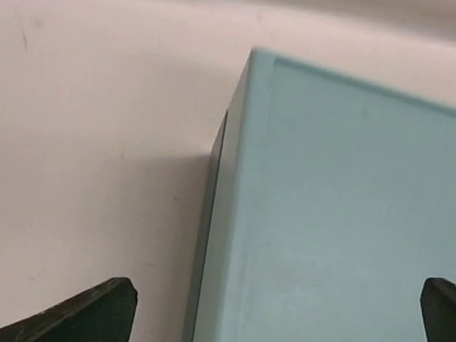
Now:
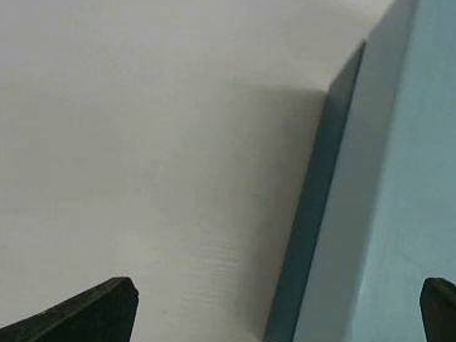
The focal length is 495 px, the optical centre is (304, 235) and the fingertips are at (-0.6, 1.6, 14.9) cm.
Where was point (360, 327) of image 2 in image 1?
out of view
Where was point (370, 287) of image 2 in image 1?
out of view
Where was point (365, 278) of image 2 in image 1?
out of view
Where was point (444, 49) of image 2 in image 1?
[280, 123]
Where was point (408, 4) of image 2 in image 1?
[244, 83]
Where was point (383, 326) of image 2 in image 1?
out of view
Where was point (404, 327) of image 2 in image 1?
out of view
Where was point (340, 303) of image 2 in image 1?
out of view
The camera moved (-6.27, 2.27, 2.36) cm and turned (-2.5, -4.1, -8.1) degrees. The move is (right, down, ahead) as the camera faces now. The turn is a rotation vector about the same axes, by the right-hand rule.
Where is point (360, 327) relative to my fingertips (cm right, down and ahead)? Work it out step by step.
Same point in image 1: out of view, so can't triangulate
Depth ≈ 23.4 cm
Right of the camera = (x − centre x) × depth ÷ focal length = (360 − 304) × 23.4 ÷ 495 = 2.6 cm
Down from the camera = (y − centre y) × depth ÷ focal length = (327 − 235) × 23.4 ÷ 495 = 4.3 cm
Offset = (right, down, depth) − fingertips = (2.6, 4.3, 23.4) − (-0.6, 1.6, 14.9) = (3.2, 2.7, 8.5) cm
Would closing now pinch that exact spot? no
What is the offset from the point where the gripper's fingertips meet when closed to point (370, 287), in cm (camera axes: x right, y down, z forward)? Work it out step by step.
Same point in image 1: out of view, so can't triangulate
Depth ≈ 24.0 cm
Right of the camera = (x − centre x) × depth ÷ focal length = (370 − 304) × 24.0 ÷ 495 = 3.2 cm
Down from the camera = (y − centre y) × depth ÷ focal length = (287 − 235) × 24.0 ÷ 495 = 2.5 cm
Offset = (right, down, depth) − fingertips = (3.2, 2.5, 24.0) − (-0.6, 1.6, 14.9) = (3.8, 0.9, 9.1) cm
Would closing now pinch that exact spot? no
